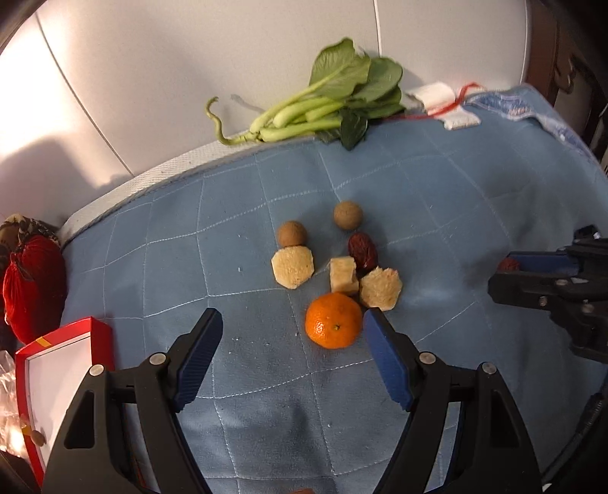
<question>At what distance from the camera does the tangerine appear?</question>
<answer>From the look of it, the tangerine is 127 millimetres from the camera.</answer>
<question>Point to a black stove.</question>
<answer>This photo doesn't show any black stove.</answer>
<question>Give me the depth of the blue quilted cloth at (475, 182).</question>
<answer>The distance from the camera to the blue quilted cloth at (475, 182) is 167 millimetres.</answer>
<question>Let me know the depth of the spot at (179, 325).</question>
<answer>Seen from the camera, the spot at (179, 325) lies at a depth of 163 millimetres.</answer>
<question>Camera-to-spot at (272, 390) range?</question>
<answer>The range from the camera to the spot at (272, 390) is 133 millimetres.</answer>
<question>Where in the image can you see a wrinkled red date?</question>
<answer>(363, 250)</answer>
